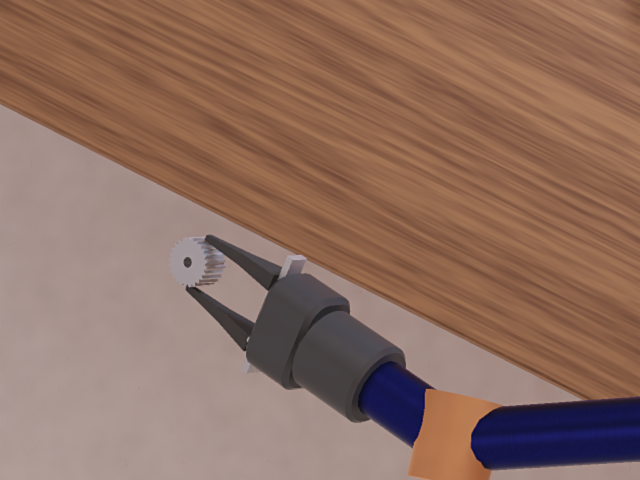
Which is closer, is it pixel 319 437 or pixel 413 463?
pixel 413 463

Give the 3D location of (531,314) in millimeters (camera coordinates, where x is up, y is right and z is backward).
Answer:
(-59, 169, -1970)

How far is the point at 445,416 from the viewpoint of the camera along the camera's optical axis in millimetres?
1591

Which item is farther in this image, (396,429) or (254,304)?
(254,304)

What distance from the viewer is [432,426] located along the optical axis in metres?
1.594

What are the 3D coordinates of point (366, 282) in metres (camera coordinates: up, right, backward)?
(-0.034, 0.037, -1.972)

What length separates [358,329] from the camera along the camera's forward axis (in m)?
1.650

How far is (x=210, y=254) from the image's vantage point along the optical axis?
1.728m

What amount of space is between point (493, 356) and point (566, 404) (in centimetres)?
103.9

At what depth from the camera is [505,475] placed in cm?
260.0

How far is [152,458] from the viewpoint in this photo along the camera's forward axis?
2600 mm

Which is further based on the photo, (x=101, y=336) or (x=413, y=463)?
(x=101, y=336)

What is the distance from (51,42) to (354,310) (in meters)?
0.715

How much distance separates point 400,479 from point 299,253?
673 mm

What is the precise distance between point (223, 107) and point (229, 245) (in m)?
0.287

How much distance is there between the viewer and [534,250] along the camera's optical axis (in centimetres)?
197.6

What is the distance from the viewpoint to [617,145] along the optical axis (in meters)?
1.985
